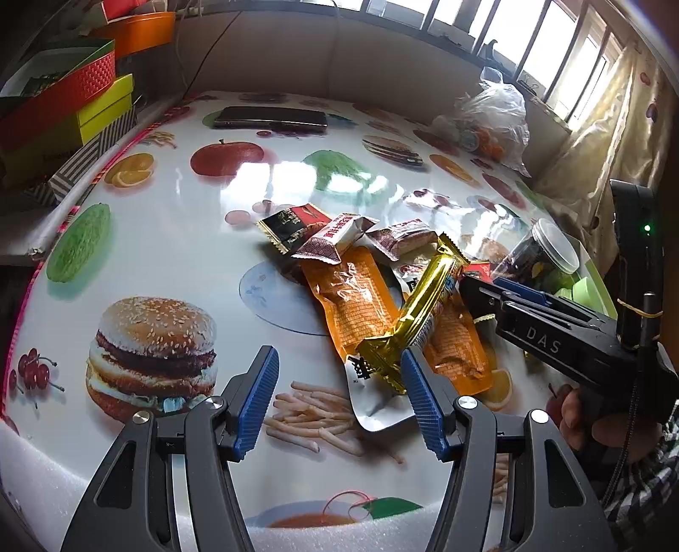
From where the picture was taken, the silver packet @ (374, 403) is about 13.0cm away.
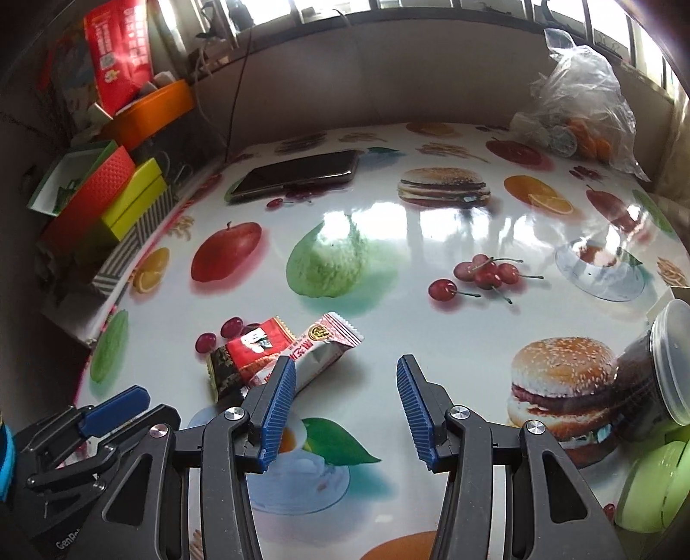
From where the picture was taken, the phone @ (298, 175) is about 28.9cm away.
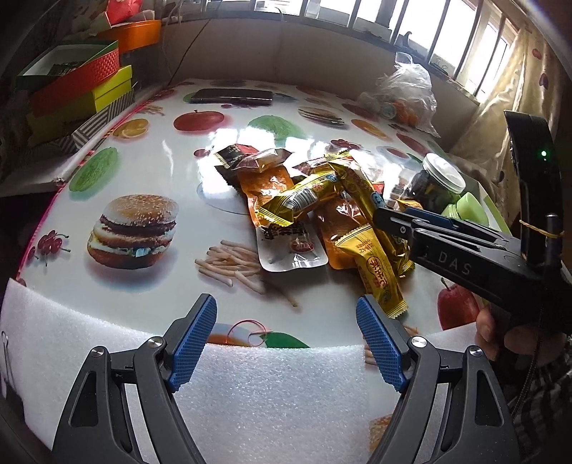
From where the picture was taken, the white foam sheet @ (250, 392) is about 11.0cm away.
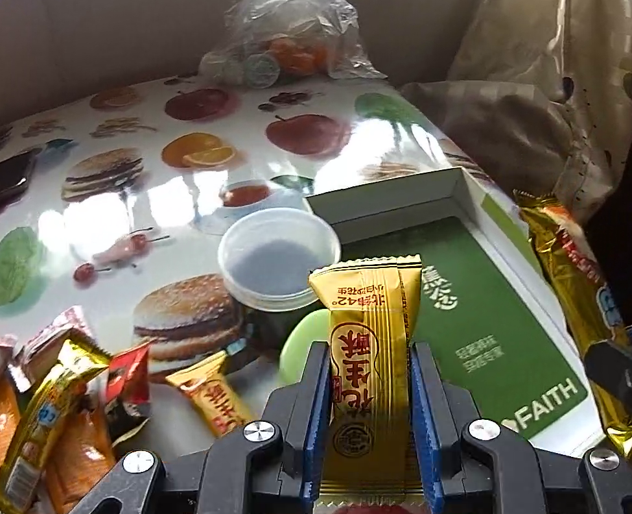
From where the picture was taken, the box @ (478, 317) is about 26.5cm away.
